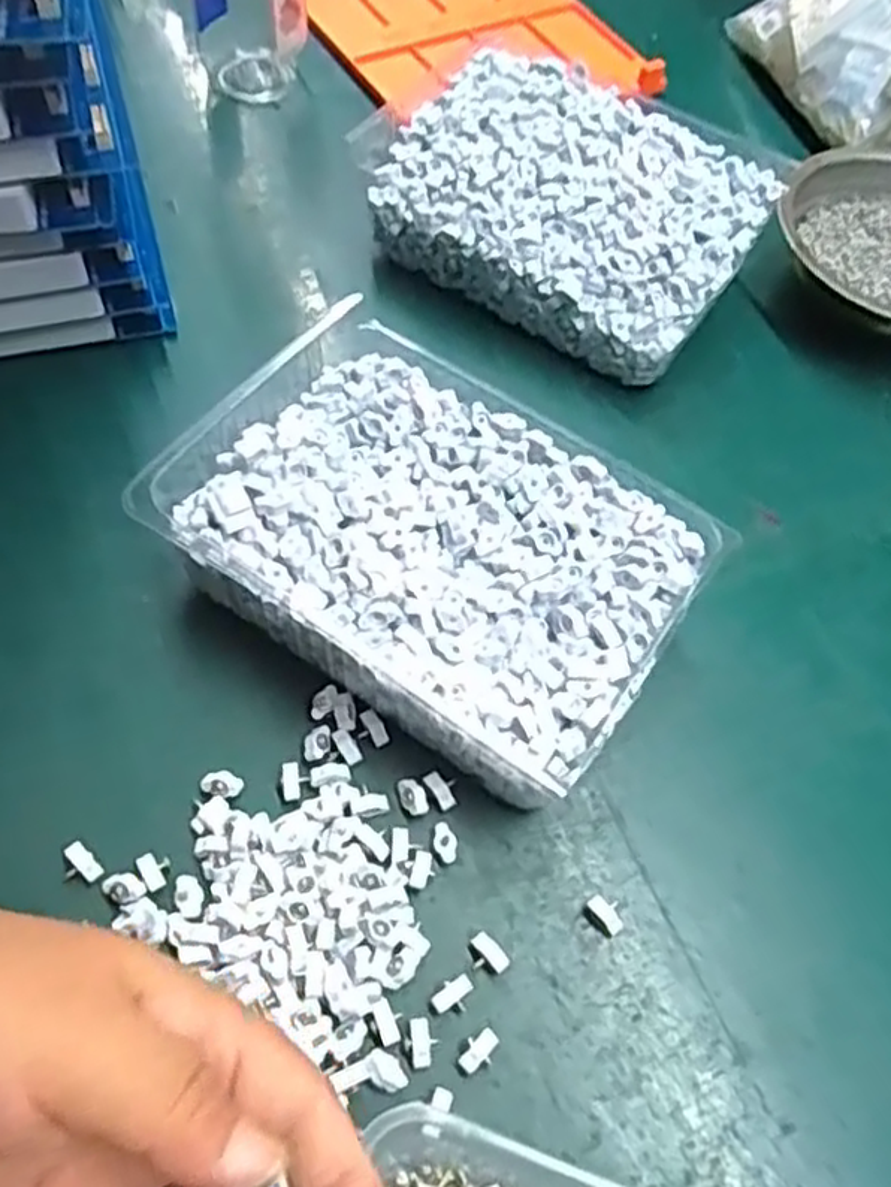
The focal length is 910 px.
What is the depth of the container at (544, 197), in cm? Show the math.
Edges: (355, 129), (713, 306)
Actual size ~ 20.1 cm
Size in pixels = sqrt((713 - 355)**2 + (306 - 129)**2) = 399 px
Depth = focal length * actual size / size in pixels = 910 * 20.1 / 399 = 45.8 cm
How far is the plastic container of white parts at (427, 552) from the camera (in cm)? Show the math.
Edges: (222, 400), (640, 693)
Actual size ~ 19.5 cm
Size in pixels = sqrt((640 - 222)**2 + (693 - 400)**2) = 510 px
Depth = focal length * actual size / size in pixels = 910 * 19.5 / 510 = 34.8 cm
